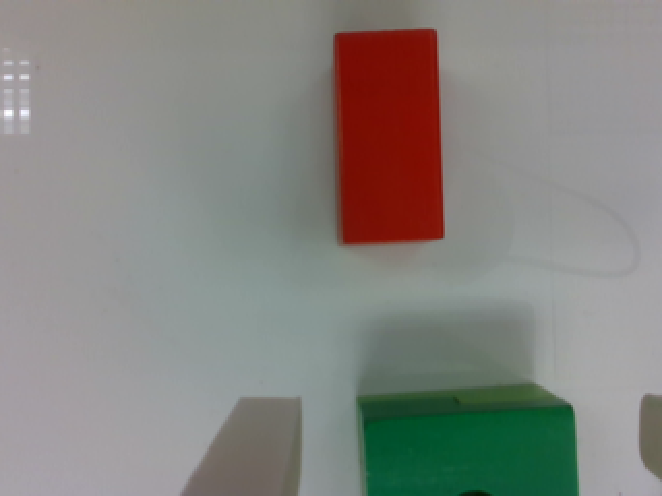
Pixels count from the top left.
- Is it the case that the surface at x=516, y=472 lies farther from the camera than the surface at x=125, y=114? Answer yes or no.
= no
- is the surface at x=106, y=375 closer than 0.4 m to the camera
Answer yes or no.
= yes
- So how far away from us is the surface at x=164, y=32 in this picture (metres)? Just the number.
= 0.205
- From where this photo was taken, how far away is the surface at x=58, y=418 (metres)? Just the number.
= 0.203
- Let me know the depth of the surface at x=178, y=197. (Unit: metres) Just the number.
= 0.205
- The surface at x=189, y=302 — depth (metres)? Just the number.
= 0.204
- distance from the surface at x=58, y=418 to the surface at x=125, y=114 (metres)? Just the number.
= 0.099
